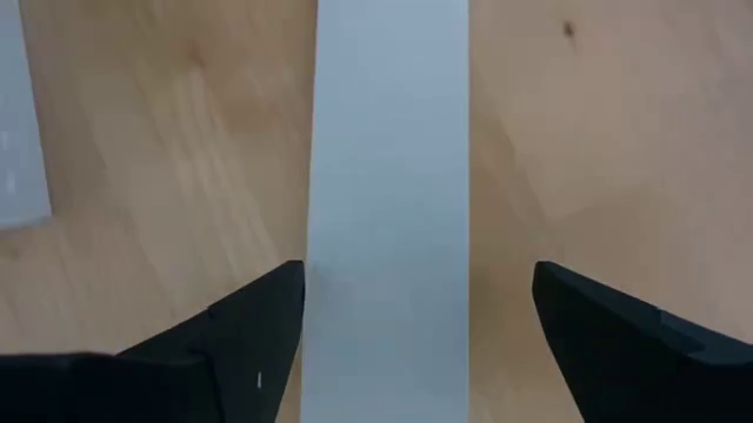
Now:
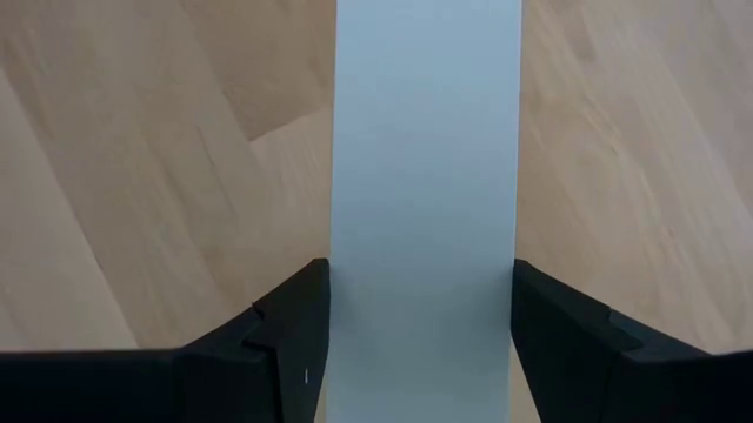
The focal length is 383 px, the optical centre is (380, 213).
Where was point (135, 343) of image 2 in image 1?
out of view
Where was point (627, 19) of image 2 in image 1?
out of view
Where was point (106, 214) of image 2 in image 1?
out of view
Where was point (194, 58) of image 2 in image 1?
out of view
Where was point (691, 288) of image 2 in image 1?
out of view
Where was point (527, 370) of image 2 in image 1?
on the gripper
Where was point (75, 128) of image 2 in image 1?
out of view
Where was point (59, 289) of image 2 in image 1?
out of view
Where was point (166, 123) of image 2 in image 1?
out of view
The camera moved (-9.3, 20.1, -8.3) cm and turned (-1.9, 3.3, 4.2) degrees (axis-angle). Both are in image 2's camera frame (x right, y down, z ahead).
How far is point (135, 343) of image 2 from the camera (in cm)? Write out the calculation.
Match in image 1: out of view, so can't triangulate
Depth ≈ 17.8 cm
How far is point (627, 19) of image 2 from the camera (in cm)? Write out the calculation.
Match in image 1: out of view, so can't triangulate
Depth ≈ 21.3 cm
